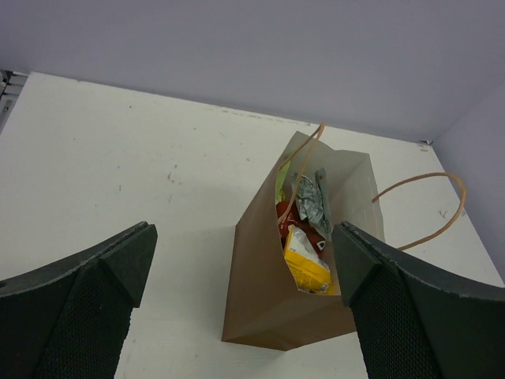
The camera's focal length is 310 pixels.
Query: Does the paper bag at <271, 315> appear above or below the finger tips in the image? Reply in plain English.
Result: The paper bag at <271, 315> appears below the finger tips in the image.
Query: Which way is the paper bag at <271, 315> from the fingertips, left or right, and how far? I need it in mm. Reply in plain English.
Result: To line the gripper up with the paper bag at <271, 315>, it needs to move 23 mm to the right.
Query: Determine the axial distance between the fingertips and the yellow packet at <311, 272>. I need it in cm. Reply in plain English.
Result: The yellow packet at <311, 272> lies ahead of the gripper tips, along the gripper axis, by 9.6 cm.
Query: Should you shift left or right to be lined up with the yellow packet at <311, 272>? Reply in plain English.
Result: Relative to the end effector, the yellow packet at <311, 272> falls on the right.
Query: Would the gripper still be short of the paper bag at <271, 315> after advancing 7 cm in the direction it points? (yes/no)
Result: No.
